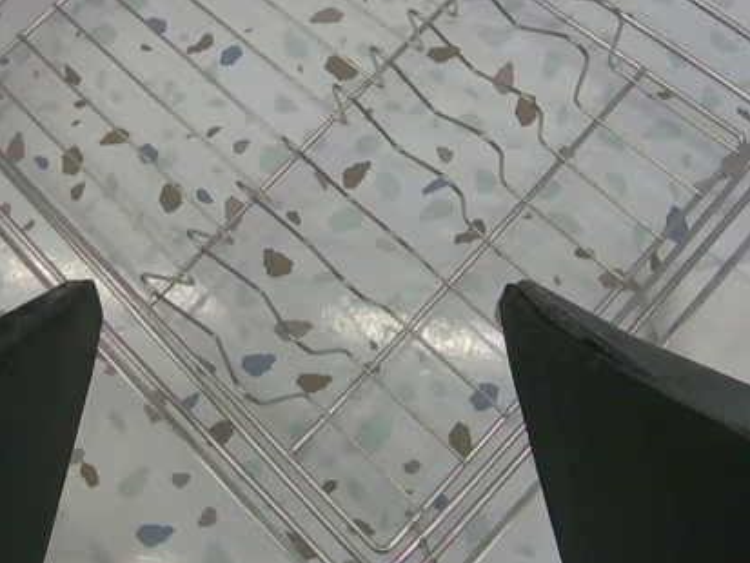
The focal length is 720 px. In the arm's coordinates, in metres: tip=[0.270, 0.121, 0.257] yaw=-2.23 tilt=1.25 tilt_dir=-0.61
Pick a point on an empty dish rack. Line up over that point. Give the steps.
Empty dish rack: pixel (305, 155)
Going straight down, the gripper lands at: (375, 413)
Gap right in the picture ≈ -0.036 m
Gap up in the picture ≈ 0.147 m
Picture right, in the arm's axes = (cos(yaw), sin(yaw)) = (cos(-2.23), sin(-2.23)) = (-0.612, -0.790)
Picture up, in the arm's axes = (-sin(yaw), cos(yaw)) = (0.790, -0.612)
Move = gap right × picture right + gap up × picture up = -0.036 × (-0.612, -0.790) + 0.147 × (0.790, -0.612) = (0.138, -0.062) m
New position = tip + move = (0.270, 0.121) + (0.138, -0.062) = (0.408, 0.059) m
Length of the move = √(0.138² + (-0.062)²) = 0.151 m
Already lined up (within 0.02 m)? 0.151 ≥ 0.02, so no
